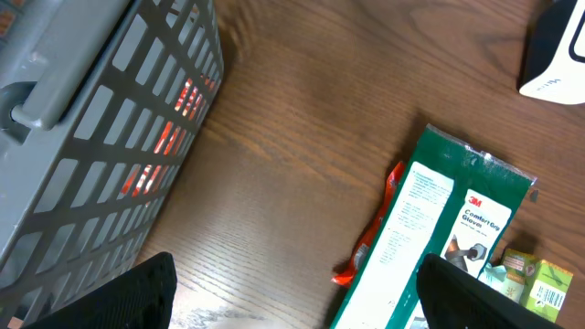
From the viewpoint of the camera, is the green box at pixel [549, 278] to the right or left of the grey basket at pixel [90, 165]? right
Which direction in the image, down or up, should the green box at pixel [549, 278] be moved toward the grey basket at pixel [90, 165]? up
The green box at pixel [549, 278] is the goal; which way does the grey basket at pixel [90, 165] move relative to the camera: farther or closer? farther
